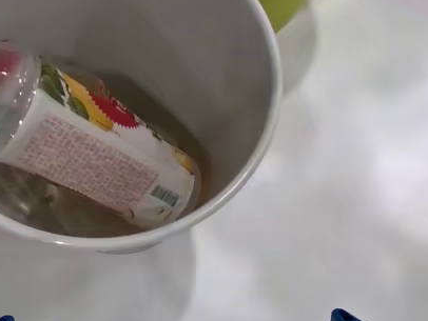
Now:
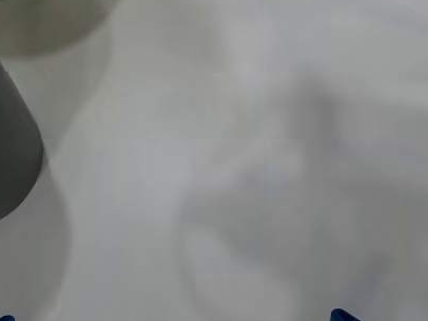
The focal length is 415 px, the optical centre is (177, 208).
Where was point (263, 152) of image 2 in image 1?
[379, 283]
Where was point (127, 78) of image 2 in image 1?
[283, 165]
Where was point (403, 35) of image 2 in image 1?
out of view
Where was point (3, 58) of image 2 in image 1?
hidden
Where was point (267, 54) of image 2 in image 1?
[410, 193]
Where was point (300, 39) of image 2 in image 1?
out of view
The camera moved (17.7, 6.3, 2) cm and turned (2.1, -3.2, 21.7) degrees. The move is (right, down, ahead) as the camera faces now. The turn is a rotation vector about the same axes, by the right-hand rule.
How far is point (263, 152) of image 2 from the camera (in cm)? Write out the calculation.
In image 1: (379, 283)
Lens distortion: small
Without the rotation = (379, 283) rotated by (-2.1, 3.2, -21.7) degrees = (426, 213)
Shift in x = 426 - 263 = 163 px
Pixels from centre = 426 - 177 = 249 px
Depth = (focal length * move right - pixels from centre * move ahead) / shift = (415 * 17.7 - 249 * 2) / 163 = (7345.5 - 498) / 163 = 6847.5 / 163 = 42.0 cm
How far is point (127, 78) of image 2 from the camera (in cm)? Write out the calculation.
In image 1: (283, 165)
Lens distortion: small
Without the rotation = (283, 165) rotated by (-2.1, 3.2, -21.7) degrees = (286, 139)
Shift in x = 286 - 127 = 159 px
Pixels from centre = 286 - 177 = 109 px
Depth = (focal length * move right - pixels from centre * move ahead) / shift = (415 * 17.7 - 109 * 2) / 159 = (7345.5 - 218) / 159 = 7127.5 / 159 = 44.8 cm
